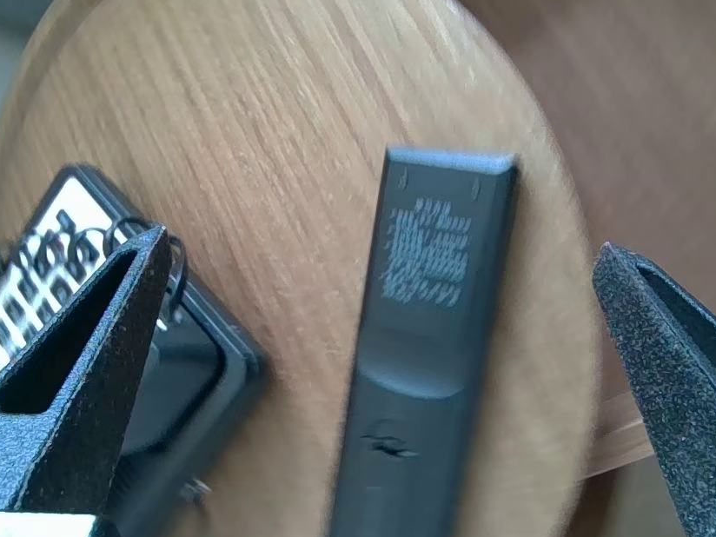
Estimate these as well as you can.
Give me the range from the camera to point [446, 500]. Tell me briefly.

21.1 centimeters.

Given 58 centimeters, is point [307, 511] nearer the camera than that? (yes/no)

yes

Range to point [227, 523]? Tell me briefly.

About 28.0 centimeters from the camera.

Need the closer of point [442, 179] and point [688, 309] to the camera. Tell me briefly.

That's point [688, 309].

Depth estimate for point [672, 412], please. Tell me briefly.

9.5 centimeters or so.

